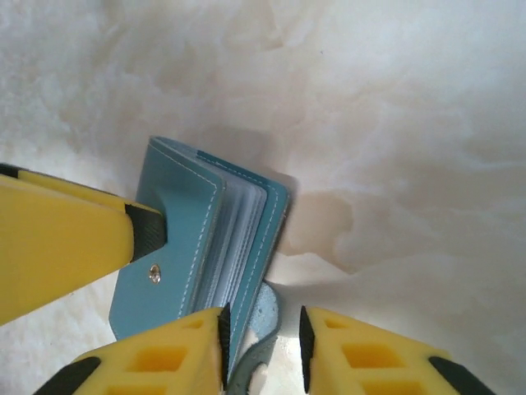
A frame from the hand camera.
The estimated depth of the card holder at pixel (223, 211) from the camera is 4.6 inches.
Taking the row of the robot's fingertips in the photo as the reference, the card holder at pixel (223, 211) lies above it.
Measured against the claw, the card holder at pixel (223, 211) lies left.
